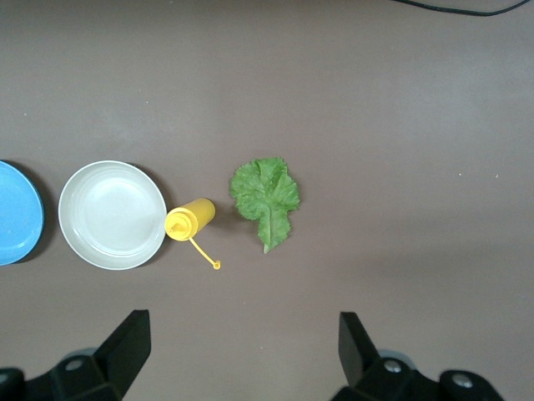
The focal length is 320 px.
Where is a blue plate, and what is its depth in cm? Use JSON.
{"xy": [14, 213], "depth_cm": 58.8}
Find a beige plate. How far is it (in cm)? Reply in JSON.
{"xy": [112, 215], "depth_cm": 59.4}
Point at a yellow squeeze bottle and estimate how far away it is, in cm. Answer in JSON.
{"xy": [188, 220], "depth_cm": 44.5}
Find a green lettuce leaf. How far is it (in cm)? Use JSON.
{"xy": [264, 199], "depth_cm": 56.7}
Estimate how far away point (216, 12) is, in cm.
54.6
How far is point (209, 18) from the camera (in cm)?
54.8
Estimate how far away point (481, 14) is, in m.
0.534
